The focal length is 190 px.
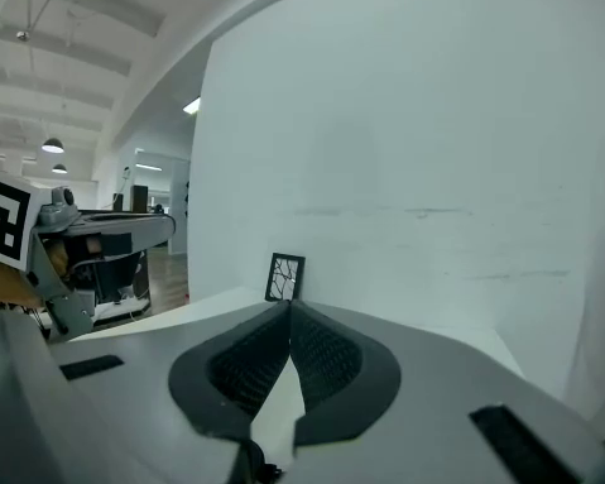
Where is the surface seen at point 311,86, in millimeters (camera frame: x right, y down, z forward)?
(35, -502, 497)

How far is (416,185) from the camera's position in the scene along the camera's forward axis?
40.8cm

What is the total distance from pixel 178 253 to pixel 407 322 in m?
4.96

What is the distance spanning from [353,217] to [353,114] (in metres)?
0.29

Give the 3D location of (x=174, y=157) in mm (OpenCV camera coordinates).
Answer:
(-3049, -1930, 3685)

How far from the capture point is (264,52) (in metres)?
0.57

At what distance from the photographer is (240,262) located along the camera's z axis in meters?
0.70

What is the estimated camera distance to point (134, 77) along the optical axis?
5.163 feet

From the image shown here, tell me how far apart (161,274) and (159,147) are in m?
2.89

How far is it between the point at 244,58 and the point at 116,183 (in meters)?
4.35

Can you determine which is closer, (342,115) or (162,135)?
(342,115)

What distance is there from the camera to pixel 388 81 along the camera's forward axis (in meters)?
0.39

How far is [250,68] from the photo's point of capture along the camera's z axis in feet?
2.00

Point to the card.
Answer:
[283,277]

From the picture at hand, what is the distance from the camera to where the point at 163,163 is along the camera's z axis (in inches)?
143.68

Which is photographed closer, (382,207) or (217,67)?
(382,207)

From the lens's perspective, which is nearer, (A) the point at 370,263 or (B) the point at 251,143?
(A) the point at 370,263

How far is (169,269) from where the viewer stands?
10.459 feet
